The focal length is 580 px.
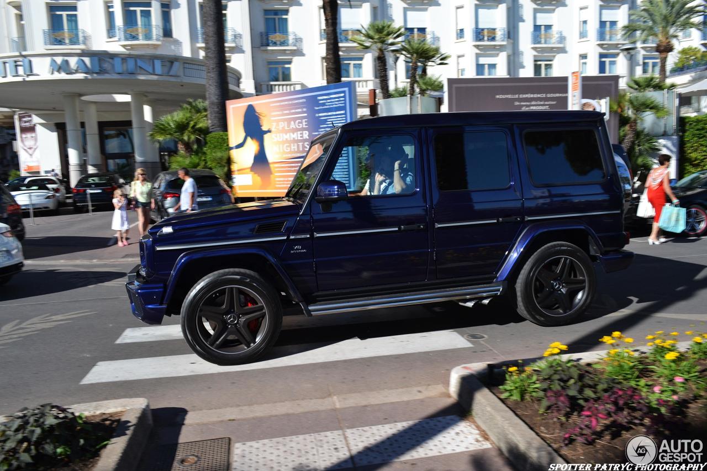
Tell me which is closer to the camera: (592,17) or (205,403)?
(205,403)

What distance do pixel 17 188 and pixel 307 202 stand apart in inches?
938

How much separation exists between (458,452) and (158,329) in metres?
4.16

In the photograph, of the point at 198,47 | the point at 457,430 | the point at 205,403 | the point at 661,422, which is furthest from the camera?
the point at 198,47

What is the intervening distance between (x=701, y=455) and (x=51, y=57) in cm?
2661

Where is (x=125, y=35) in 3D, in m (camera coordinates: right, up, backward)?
(-13.90, 12.23, -35.31)

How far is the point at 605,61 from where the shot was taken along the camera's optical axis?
43.9 metres

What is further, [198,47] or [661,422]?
[198,47]

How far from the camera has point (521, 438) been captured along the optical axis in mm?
3312

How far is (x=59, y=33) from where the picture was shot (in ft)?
114

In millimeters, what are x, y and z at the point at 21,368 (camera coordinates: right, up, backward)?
(-3094, -1240, -5391)

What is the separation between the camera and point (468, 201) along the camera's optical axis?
5.63 metres

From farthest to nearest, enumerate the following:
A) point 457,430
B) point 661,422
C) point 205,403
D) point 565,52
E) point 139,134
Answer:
point 565,52, point 139,134, point 205,403, point 457,430, point 661,422

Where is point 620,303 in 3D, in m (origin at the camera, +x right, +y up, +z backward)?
(3.17, -0.81, -6.89)

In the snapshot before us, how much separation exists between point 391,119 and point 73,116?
29346mm

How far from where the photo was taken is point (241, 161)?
16984mm

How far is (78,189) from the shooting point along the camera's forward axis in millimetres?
23656

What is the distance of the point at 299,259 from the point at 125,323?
283cm

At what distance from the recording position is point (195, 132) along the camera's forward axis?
19.9 metres

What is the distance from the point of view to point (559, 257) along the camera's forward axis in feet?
19.6

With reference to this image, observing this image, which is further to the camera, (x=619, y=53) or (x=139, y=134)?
(x=619, y=53)

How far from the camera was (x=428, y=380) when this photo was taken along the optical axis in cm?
475

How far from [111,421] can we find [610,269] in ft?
16.1
